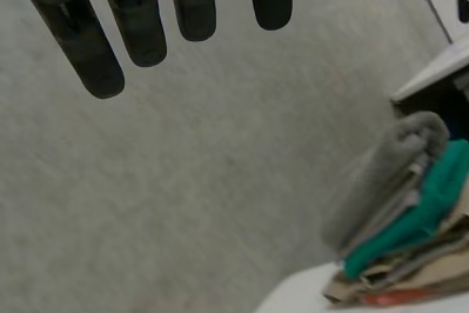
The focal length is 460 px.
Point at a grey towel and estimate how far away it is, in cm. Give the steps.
Location: (381, 173)
Endpoints: (322, 232), (441, 120)
Span in the image = sqrt((441 - 322)^2 + (232 - 120)^2) = 163 px
True span ≈ 22.5 cm
Depth = focal length * true span / span in the image = 460 * 22.5 / 163 = 63.5 cm
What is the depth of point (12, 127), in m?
0.698
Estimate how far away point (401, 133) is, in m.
0.571
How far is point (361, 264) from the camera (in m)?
0.644
